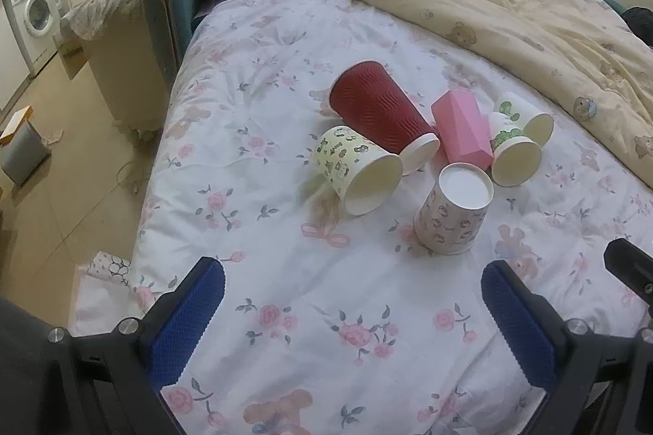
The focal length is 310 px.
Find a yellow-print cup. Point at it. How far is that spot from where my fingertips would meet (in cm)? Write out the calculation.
Where the fingertips would meet: at (351, 253), depth ≈ 13.1 cm
Yellow-print cup: at (355, 169), depth ≈ 26.4 cm
Ahead = object depth − fingertip depth = 26.4 − 13.1 = 13.3 cm
Right of the fingertips ≈ 0.3 cm
Down from the fingertips ≈ -3.9 cm
Straight-line distance = √(ahead² + right² + down²) = √(13.3² + 0.3² + (-3.9)²) = 13.9 cm
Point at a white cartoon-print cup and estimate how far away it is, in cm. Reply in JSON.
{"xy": [452, 216], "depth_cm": 25.4}
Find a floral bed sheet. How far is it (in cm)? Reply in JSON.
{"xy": [301, 327], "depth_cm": 22.1}
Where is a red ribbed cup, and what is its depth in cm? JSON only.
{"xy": [383, 114], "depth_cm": 33.0}
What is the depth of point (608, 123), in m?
0.40
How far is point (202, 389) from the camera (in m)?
0.16
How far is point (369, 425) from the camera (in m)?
0.17
